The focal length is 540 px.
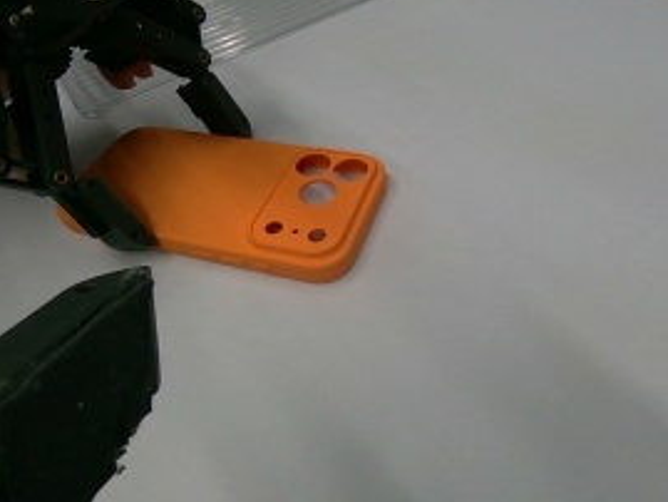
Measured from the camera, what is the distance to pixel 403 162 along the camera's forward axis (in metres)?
0.276

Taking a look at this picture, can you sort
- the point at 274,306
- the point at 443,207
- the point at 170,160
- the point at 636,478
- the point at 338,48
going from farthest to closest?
the point at 338,48 → the point at 170,160 → the point at 443,207 → the point at 274,306 → the point at 636,478

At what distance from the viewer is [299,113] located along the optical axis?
0.320 m

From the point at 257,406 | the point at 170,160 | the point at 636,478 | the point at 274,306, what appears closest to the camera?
the point at 636,478

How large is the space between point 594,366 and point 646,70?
20.9cm

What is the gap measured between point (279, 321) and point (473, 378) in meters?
0.079

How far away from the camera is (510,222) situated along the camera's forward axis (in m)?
0.238

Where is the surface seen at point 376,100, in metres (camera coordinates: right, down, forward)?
(0.025, -0.089, 0.319)

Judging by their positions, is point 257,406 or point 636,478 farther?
point 257,406

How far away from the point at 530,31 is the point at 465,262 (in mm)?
212

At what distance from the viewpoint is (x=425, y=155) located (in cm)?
27.8

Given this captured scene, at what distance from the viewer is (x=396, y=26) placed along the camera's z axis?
381mm

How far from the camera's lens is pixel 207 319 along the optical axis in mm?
225

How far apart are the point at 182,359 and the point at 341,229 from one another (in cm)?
8.2

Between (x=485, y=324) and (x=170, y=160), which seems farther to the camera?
(x=170, y=160)

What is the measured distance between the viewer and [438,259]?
0.752ft

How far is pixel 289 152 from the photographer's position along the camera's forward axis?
0.891 ft

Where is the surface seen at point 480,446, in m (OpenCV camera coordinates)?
(0.048, 0.063, 0.173)

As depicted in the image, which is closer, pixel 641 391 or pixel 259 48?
pixel 641 391

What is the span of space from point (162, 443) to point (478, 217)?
0.518ft

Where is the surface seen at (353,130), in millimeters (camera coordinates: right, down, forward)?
(11, -67, 301)

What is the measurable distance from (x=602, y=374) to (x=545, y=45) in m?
0.236

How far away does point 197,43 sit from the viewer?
27.7cm
